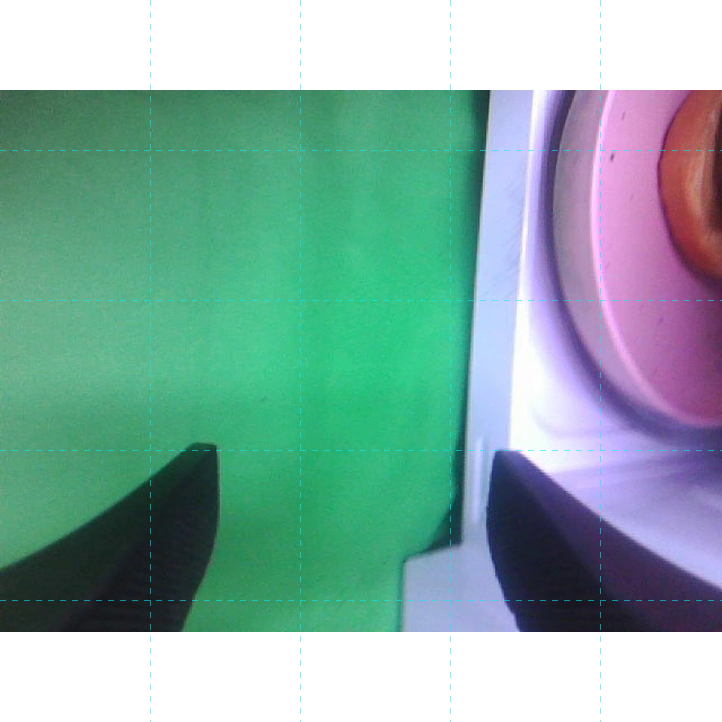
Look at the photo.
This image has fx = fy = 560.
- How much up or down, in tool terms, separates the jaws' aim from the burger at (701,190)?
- Up: 4.4 centimeters.
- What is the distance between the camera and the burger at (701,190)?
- About 25.8 centimeters.
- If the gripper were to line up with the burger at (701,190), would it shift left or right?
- Right.
